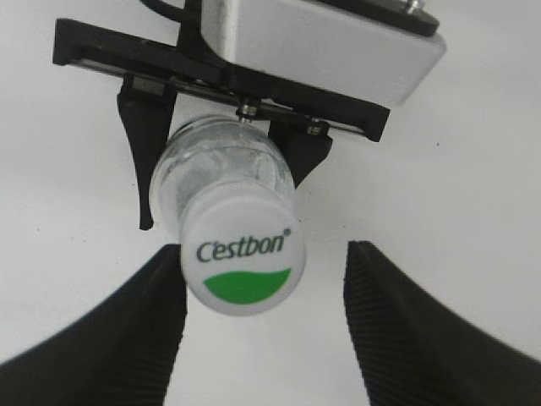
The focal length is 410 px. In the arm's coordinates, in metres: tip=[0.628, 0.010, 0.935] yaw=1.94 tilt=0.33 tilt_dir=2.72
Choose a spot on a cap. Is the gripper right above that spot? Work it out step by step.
Cap: at (243, 263)
Going straight down, the gripper lands at: (268, 274)
Gap right in the picture ≈ -0.011 m
Gap up in the picture ≈ 0.011 m
Picture right, in the arm's axes = (cos(yaw), sin(yaw)) = (cos(1.94), sin(1.94)) = (-0.361, 0.933)
Picture up, in the arm's axes = (-sin(yaw), cos(yaw)) = (-0.933, -0.361)
Move = gap right * picture right + gap up * picture up = -0.011 * (-0.361, 0.933) + 0.011 * (-0.933, -0.361) = (-0.006, -0.014) m
New position = tip + move = (0.628, 0.010) + (-0.006, -0.014) = (0.622, -0.004) m
Distance to move = sqrt((-0.006)^2 + (-0.014)^2) = 0.015 m
Lined up (within 0.02 m)? 0.015 < 0.02, so yes
